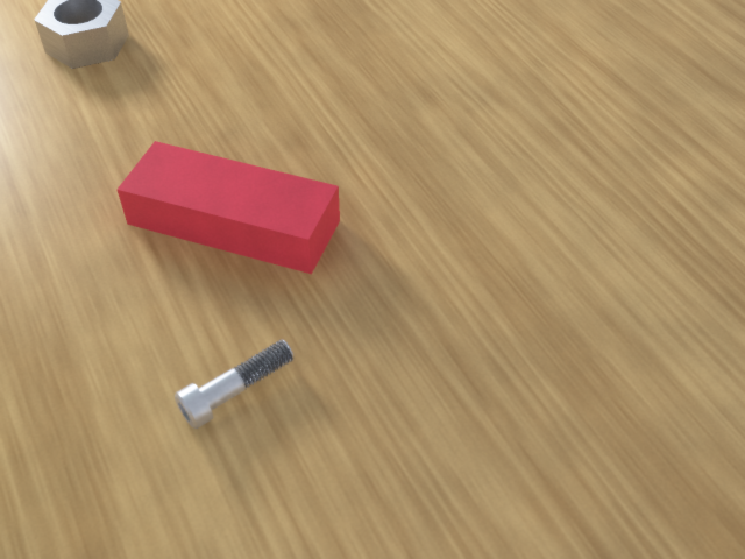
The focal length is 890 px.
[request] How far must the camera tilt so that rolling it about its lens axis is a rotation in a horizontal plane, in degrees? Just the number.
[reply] 41
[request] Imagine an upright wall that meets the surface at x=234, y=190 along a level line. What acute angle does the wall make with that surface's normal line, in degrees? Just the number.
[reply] 0
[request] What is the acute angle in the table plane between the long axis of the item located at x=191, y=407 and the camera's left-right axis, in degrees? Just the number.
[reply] 38
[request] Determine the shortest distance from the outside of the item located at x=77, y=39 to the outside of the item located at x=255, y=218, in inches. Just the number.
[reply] 3
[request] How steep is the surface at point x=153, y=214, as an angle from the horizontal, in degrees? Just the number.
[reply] 90
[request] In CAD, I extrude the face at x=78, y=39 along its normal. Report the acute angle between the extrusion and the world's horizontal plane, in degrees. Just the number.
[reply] 1
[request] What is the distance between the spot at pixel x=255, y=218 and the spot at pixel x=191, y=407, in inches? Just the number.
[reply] 3
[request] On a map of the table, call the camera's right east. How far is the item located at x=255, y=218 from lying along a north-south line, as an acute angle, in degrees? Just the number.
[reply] 70
